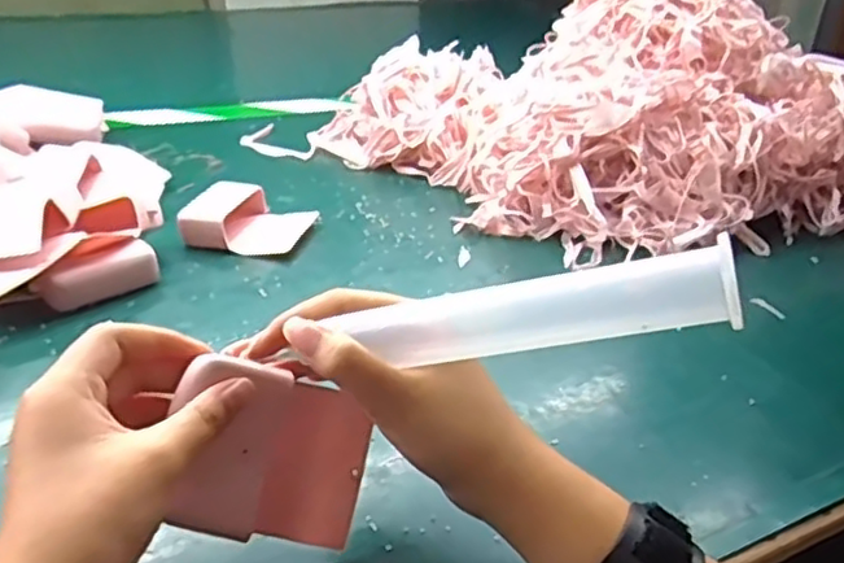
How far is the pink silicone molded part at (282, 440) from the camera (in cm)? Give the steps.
Edges: (169, 414), (366, 458)
Real span: about 8.7 cm
Apparent span = sqrt((366 - 169)^2 + (458 - 414)^2) = 202 px
Focal length: about 790 px
Depth = focal length * real span / apparent span = 790 * 8.7 / 202 = 34.0 cm
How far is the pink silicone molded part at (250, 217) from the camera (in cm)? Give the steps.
Edges: (180, 209), (308, 229)
Real span: about 10.1 cm
Apparent span = sqrt((308 - 180)^2 + (229 - 209)^2) = 130 px
Depth = focal length * real span / apparent span = 790 * 10.1 / 130 = 61.4 cm
